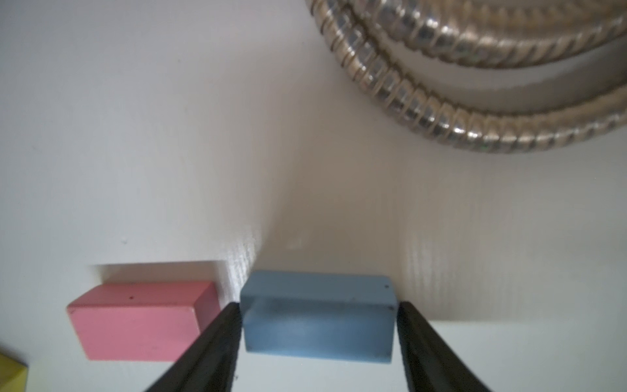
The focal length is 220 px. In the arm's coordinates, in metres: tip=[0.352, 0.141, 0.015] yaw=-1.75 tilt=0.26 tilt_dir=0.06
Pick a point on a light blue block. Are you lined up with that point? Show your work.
Light blue block: at (318, 326)
Spot straight below the gripper: (315, 319)
Offset right in the image ≈ 0.002 m
Offset up in the image ≈ 0.005 m, after correcting for the viewing angle (in raw pixels, the point is below the landing spot)
Image right, in the arm's axes = (cos(yaw), sin(yaw)) = (cos(-1.75), sin(-1.75)) = (-0.178, -0.984)
Image up, in the arm's axes = (-sin(yaw), cos(yaw)) = (0.984, -0.178)
Move = offset right * image right + offset up * image up = 0.002 * (-0.178, -0.984) + 0.005 * (0.984, -0.178) = (0.005, -0.003) m
Goal = tip + move = (0.352, 0.141) + (0.005, -0.003) = (0.357, 0.138) m
Length of the move = sqrt(0.005^2 + (-0.003)^2) = 0.006 m
Lined up (within 0.02 m)? 0.006 < 0.02, so yes
